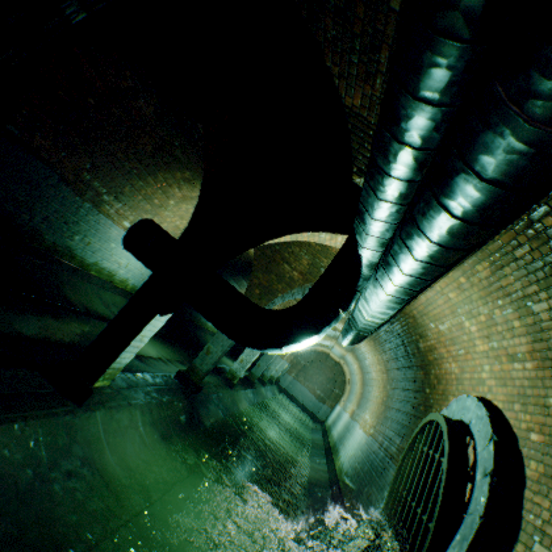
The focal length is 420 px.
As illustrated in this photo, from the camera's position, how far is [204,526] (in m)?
6.39

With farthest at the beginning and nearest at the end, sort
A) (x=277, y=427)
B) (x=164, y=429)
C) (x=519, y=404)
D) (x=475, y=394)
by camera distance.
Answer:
(x=277, y=427), (x=164, y=429), (x=475, y=394), (x=519, y=404)

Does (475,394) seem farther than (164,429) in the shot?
No

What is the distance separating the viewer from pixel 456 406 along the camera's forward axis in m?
6.50

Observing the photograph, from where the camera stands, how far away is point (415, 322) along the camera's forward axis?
861 centimetres

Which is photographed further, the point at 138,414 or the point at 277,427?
the point at 277,427

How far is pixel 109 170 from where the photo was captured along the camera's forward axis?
34.3 feet

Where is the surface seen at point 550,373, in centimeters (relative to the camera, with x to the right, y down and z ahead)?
(280, 99, 428)

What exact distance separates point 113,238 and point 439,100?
39.0ft

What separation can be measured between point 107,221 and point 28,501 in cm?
910

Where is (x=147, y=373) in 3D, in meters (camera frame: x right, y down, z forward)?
(-2.65, 1.99, 9.03)

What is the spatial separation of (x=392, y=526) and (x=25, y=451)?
5.19 metres

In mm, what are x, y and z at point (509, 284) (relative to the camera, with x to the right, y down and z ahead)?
(2575, 85, 4560)

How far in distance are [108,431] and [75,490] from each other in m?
1.28

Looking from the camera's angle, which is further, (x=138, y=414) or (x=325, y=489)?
(x=325, y=489)

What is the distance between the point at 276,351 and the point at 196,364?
4987mm

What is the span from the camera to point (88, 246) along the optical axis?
1207cm

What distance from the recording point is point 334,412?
30360 millimetres

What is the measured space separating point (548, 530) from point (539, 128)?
3.81 metres

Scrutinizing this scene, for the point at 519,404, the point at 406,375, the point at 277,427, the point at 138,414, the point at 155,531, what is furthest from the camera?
the point at 277,427

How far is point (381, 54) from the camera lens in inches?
127

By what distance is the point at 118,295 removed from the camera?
15.0 metres

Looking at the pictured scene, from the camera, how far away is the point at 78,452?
5001 mm
